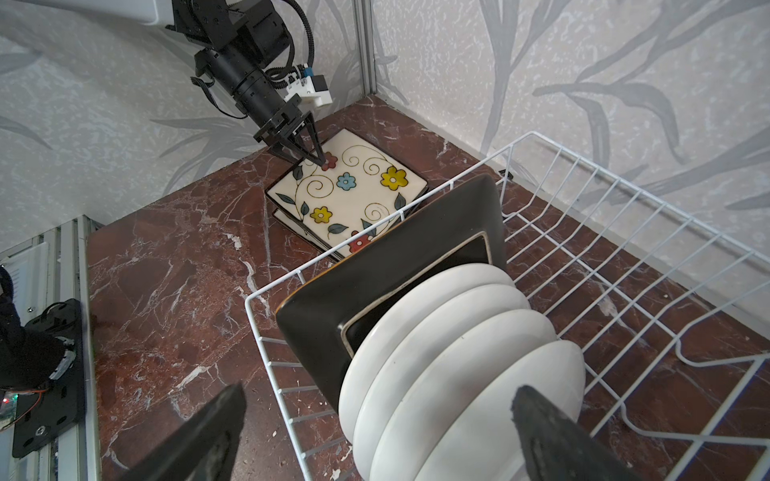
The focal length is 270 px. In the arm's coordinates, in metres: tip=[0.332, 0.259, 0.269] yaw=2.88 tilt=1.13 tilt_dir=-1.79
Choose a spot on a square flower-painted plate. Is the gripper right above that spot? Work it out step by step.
Square flower-painted plate: at (335, 197)
Where the gripper would land: (386, 429)
Error right in the picture ≈ -0.086 m
Error up in the picture ≈ 0.338 m
Picture right, in the arm's axes = (cos(yaw), sin(yaw)) = (cos(2.88), sin(2.88)) = (-0.966, 0.259)
Picture up, in the arm's axes = (-sin(yaw), cos(yaw)) = (-0.259, -0.966)
Move = error right · picture right + error up · picture up = -0.086 · (-0.966, 0.259) + 0.338 · (-0.259, -0.966) = (-0.004, -0.349) m
Goal = tip + move = (0.332, 0.259) + (-0.004, -0.349) = (0.328, -0.090) m
Length of the move = √((-0.004)² + (-0.349)²) = 0.349 m
Lined up (within 0.02 m)? 0.349 ≥ 0.02, so no
